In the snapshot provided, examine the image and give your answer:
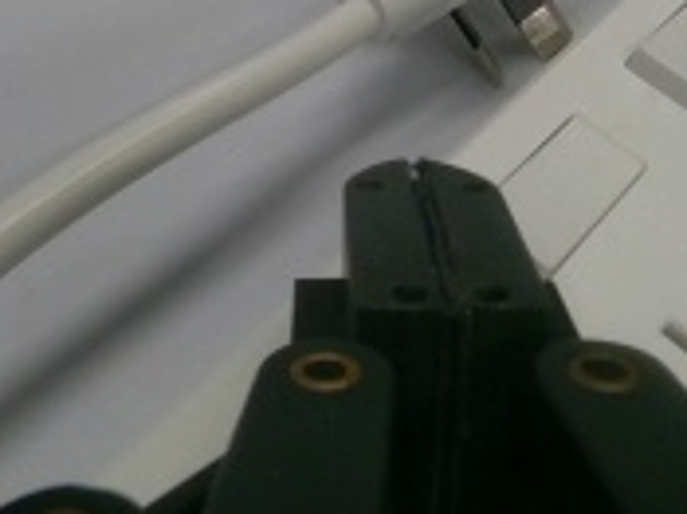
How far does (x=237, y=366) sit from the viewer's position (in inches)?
3.56

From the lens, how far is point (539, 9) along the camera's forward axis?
0.511ft

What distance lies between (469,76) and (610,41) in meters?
0.032

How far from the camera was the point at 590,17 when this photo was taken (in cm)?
17.8

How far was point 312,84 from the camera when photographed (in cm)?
16.2

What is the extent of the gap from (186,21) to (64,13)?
0.024m

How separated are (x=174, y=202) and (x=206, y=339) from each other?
0.026m

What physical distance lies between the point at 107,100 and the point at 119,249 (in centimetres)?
3.2

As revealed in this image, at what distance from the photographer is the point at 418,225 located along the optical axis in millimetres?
92

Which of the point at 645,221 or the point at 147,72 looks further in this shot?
the point at 147,72

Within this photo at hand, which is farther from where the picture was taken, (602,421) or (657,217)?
(657,217)

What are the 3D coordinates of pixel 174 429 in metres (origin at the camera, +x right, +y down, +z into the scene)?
(-0.020, 0.021, 0.105)

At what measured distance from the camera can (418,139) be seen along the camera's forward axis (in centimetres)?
15.8

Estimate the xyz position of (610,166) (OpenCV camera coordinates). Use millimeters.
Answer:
(40, -14, 129)

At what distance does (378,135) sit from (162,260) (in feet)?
0.152

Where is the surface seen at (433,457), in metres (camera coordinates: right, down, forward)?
(0.008, 0.019, 0.082)

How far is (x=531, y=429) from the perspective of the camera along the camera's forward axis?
7.7cm

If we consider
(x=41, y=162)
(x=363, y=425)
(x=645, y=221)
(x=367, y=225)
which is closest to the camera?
(x=363, y=425)

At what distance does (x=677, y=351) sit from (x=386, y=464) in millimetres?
67

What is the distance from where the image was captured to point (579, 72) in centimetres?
13.8

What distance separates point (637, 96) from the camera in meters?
0.137

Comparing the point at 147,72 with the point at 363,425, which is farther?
the point at 147,72

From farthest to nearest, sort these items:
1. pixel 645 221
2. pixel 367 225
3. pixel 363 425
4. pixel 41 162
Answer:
pixel 41 162 → pixel 645 221 → pixel 367 225 → pixel 363 425
